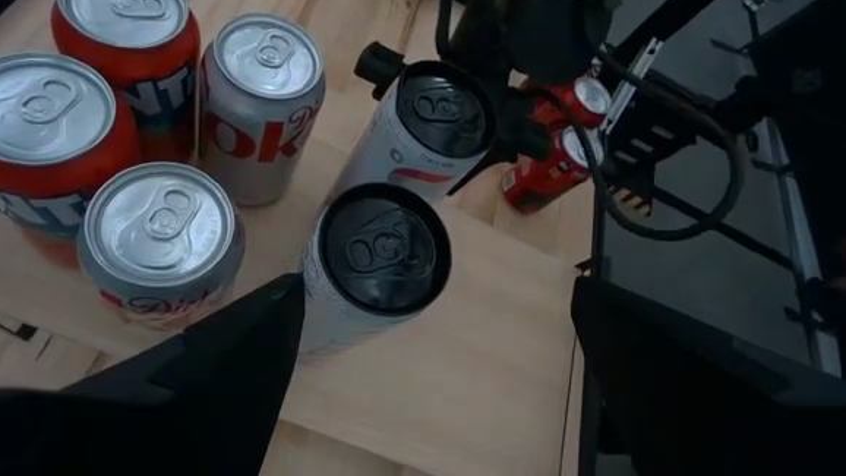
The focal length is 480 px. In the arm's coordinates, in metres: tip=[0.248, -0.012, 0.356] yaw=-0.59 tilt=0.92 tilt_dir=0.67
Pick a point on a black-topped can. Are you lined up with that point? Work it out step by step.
Black-topped can: at (375, 264)
Going straight down, the gripper lands at: (285, 410)
Gap right in the picture ≈ 0.005 m
Gap up in the picture ≈ 0.034 m
Picture right, in the arm's axes = (cos(yaw), sin(yaw)) = (cos(-0.59), sin(-0.59)) = (0.831, -0.556)
Picture up, in the arm's axes = (-sin(yaw), cos(yaw)) = (0.556, 0.831)
Move = gap right × picture right + gap up × picture up = 0.005 × (0.831, -0.556) + 0.034 × (0.556, 0.831) = (0.023, 0.025) m
Target = tip + move = (0.248, -0.012) + (0.023, 0.025) = (0.271, 0.013) m
Distance to move = √(0.023² + 0.025²) = 0.034 m
Lined up (within 0.02 m)? 0.034 ≥ 0.02, so no
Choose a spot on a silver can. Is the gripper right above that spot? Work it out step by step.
Silver can: at (160, 239)
Going straight down, the gripper lands at: (285, 410)
Gap right in the picture ≈ -0.074 m
Gap up in the picture ≈ 0.043 m
Picture right, in the arm's axes = (cos(yaw), sin(yaw)) = (cos(-0.59), sin(-0.59)) = (0.831, -0.556)
Picture up, in the arm's axes = (-sin(yaw), cos(yaw)) = (0.556, 0.831)
Move = gap right × picture right + gap up × picture up = -0.074 × (0.831, -0.556) + 0.043 × (0.556, 0.831) = (-0.038, 0.077) m
Target = tip + move = (0.248, -0.012) + (-0.038, 0.077) = (0.210, 0.065) m
Distance to move = √((-0.038)² + 0.077²) = 0.086 m
Lined up (within 0.02 m)? 0.086 ≥ 0.02, so no
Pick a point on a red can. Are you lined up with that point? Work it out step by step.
Red can: at (43, 129)
Going straight down, the gripper lands at: (285, 410)
Gap right in the picture ≈ -0.126 m
Gap up in the picture ≈ 0.083 m
Picture right, in the arm's axes = (cos(yaw), sin(yaw)) = (cos(-0.59), sin(-0.59)) = (0.831, -0.556)
Picture up, in the arm's axes = (-sin(yaw), cos(yaw)) = (0.556, 0.831)
Move = gap right × picture right + gap up × picture up = -0.126 × (0.831, -0.556) + 0.083 × (0.556, 0.831) = (-0.059, 0.139) m
Target = tip + move = (0.248, -0.012) + (-0.059, 0.139) = (0.189, 0.127) m
Distance to move = √((-0.059)² + 0.139²) = 0.151 m
Lined up (within 0.02 m)? 0.151 ≥ 0.02, so no
